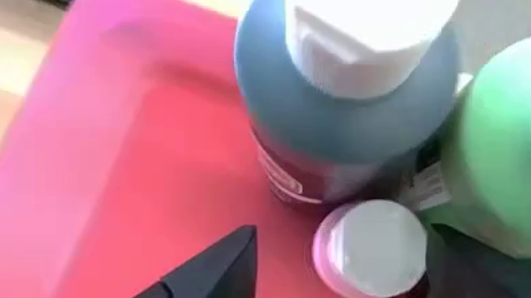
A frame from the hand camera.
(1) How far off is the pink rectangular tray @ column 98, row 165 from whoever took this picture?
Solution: The pink rectangular tray @ column 98, row 165 sits about 219 millimeters away.
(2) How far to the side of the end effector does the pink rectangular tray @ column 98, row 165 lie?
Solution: About 118 millimeters to the left, I think.
